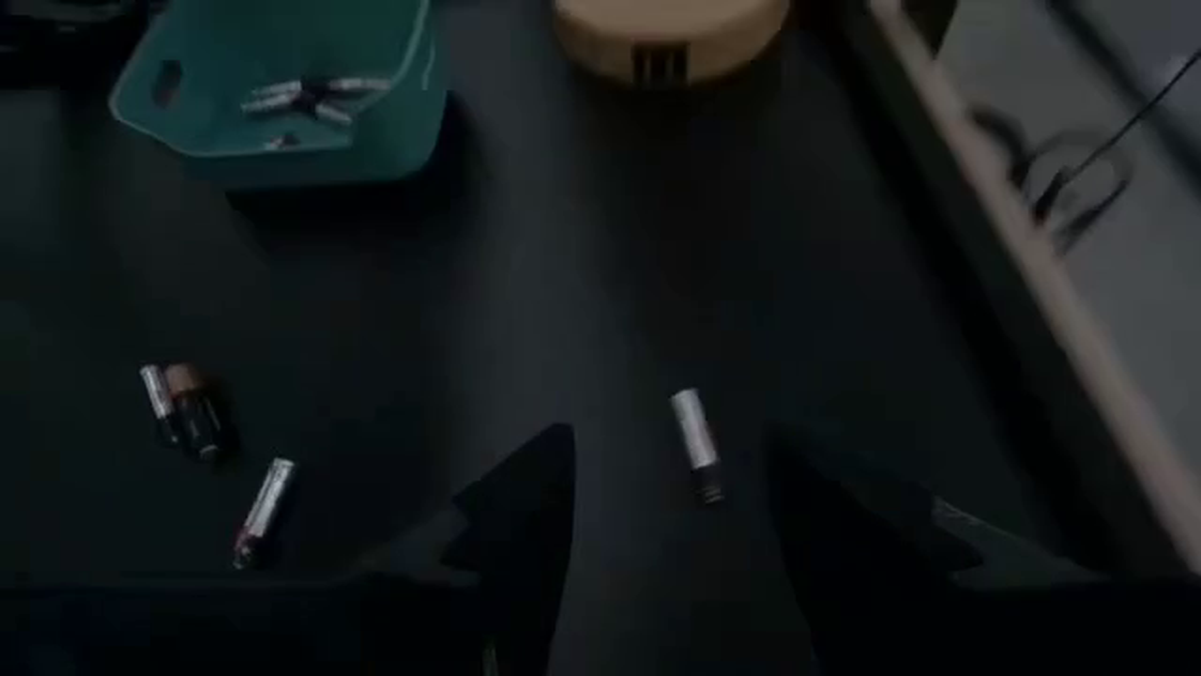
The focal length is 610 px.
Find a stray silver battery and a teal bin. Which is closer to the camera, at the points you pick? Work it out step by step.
Stray silver battery: at (282, 470), depth ≈ 24.8 cm
Teal bin: at (222, 47), depth ≈ 34.3 cm
Comparison: 24.8 < 34.3
Closer: stray silver battery
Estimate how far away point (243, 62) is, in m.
0.352
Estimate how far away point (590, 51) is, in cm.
33.2
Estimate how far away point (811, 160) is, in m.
0.298
